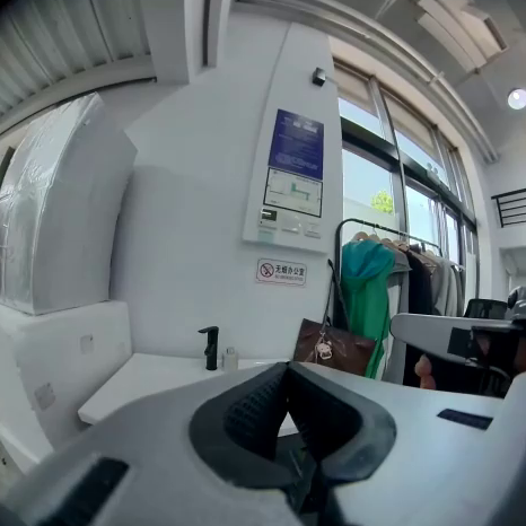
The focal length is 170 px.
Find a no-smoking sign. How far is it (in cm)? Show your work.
Position in the image: (275, 272)
Endpoints: (256, 269), (306, 275)
Size in pixels = √((306 - 256)² + (275 - 269)²) = 50 px
Physical size ≈ 24.6 cm
Distance from the camera = focal length × physical size / size in pixels = 170 × 24.6 / 50 = 83.6 cm
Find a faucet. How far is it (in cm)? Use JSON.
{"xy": [212, 332], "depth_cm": 61.9}
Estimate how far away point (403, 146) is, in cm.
156.1
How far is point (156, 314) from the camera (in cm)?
63.4
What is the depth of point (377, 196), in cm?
151.1
